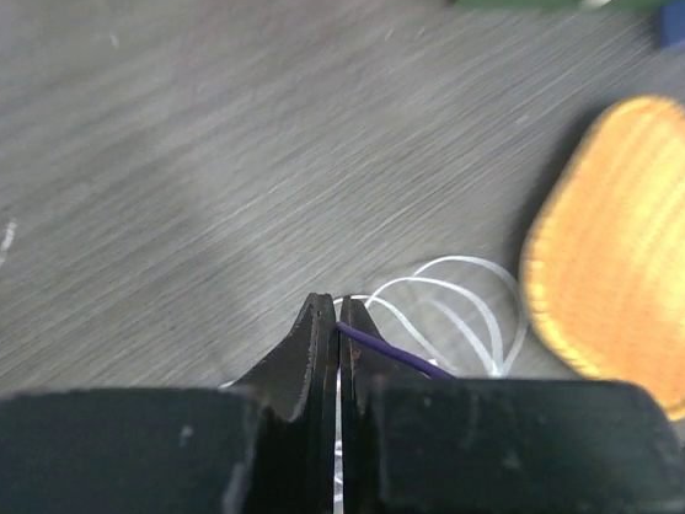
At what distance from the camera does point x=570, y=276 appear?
322 mm.
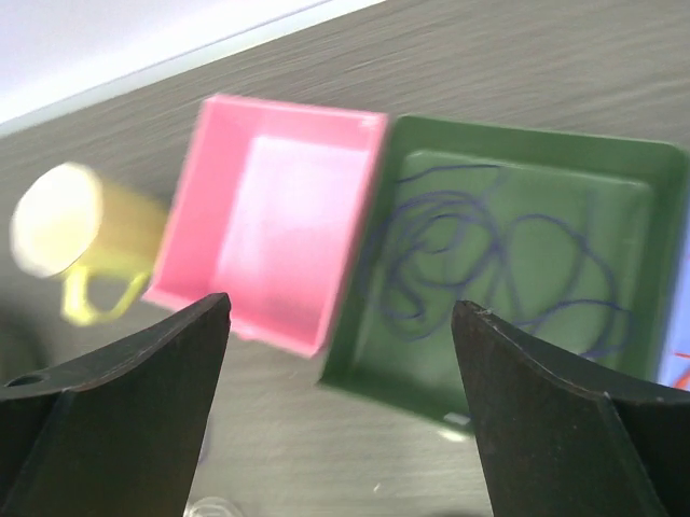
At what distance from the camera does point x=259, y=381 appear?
361 mm.
